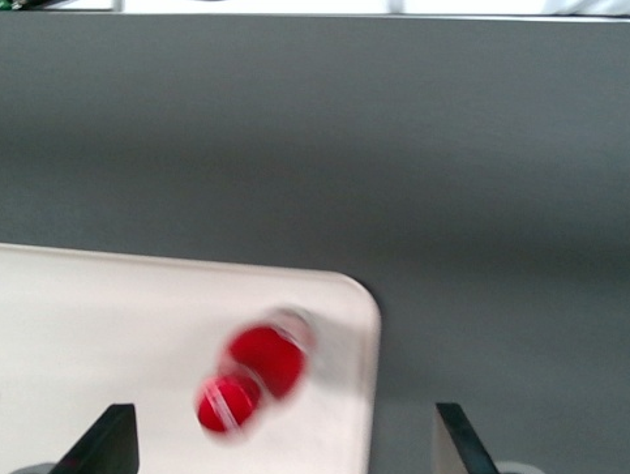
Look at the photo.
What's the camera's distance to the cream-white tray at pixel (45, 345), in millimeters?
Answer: 418mm, roughly.
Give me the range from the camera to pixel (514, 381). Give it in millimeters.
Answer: It's about 393mm away.
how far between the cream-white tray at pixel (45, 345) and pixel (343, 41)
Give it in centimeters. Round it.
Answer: Straight line: 36cm.
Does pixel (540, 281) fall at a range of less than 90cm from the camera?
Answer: Yes.
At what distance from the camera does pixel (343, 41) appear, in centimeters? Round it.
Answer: I'd say 41cm.
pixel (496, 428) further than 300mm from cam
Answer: Yes.
